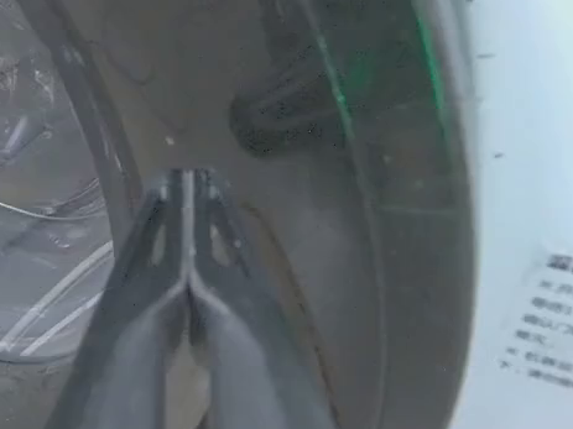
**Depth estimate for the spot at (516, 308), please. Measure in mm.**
Relative to the camera, the spot at (516, 308) sits at a depth of 168 mm.

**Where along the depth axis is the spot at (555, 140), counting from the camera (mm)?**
The distance from the camera to the spot at (555, 140) is 135 mm.

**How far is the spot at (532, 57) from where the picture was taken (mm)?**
The image puts the spot at (532, 57) at a depth of 125 mm.

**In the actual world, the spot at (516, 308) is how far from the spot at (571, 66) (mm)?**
Measured point to point, the spot at (516, 308) and the spot at (571, 66) are 68 mm apart.

